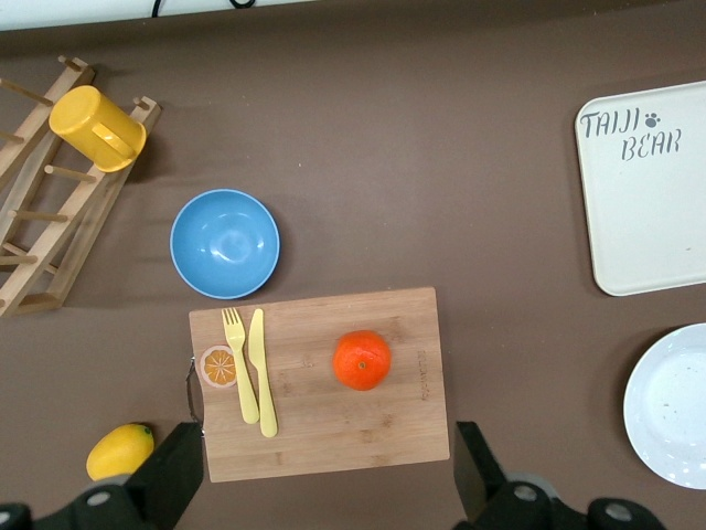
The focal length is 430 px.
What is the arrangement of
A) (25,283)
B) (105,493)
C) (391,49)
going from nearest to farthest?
(105,493) < (25,283) < (391,49)

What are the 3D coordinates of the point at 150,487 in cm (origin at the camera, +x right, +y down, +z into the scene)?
(-5.6, 5.9, 11.4)

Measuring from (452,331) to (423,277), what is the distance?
85mm

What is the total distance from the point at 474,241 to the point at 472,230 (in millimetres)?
15

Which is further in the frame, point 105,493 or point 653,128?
point 653,128

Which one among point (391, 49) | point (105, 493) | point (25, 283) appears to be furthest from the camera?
point (391, 49)

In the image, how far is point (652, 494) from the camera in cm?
59.7

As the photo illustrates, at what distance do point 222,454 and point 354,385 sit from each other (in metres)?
0.22

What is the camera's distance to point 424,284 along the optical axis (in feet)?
1.91

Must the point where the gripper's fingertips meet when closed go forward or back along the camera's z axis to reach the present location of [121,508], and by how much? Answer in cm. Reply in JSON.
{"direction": "back", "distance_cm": 6.5}

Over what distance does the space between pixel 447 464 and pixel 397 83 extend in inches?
20.71

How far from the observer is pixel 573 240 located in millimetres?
580

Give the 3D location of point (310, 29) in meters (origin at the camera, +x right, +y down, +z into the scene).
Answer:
(-0.061, -0.320, 0.566)

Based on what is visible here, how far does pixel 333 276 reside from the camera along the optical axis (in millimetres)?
582

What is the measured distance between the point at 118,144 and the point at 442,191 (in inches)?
15.65

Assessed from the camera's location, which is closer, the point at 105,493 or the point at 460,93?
the point at 105,493

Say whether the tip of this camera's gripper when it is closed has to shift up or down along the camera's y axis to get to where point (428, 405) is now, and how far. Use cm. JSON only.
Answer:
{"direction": "down", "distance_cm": 12.2}

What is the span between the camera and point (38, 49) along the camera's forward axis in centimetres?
56.6

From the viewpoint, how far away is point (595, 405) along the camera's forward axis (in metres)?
0.59

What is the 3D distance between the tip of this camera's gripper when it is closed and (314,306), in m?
0.41

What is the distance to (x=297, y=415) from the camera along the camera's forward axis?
0.58 meters

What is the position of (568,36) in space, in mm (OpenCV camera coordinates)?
(284, -312, 567)

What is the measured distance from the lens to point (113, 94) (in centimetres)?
56.9

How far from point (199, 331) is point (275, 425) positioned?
16.3 cm

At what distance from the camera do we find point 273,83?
22.41 inches

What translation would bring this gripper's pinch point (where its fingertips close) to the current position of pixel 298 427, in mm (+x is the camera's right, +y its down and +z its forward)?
(-69, 153, 416)

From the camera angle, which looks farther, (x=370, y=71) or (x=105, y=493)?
(x=370, y=71)
